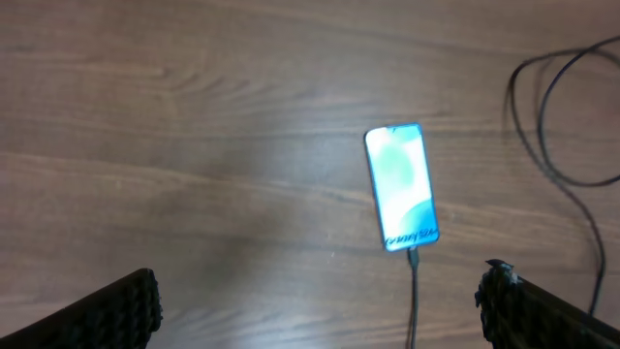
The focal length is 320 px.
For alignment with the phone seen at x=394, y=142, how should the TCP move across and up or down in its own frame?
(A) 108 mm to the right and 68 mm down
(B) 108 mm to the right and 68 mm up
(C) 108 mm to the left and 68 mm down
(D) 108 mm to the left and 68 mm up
(A)
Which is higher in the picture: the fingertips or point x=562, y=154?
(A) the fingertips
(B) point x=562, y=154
(B)
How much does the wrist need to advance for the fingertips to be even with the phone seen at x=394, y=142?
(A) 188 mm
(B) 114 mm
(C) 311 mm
(C)
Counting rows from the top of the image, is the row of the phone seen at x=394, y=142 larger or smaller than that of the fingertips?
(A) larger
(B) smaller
(B)
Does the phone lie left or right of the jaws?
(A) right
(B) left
(A)
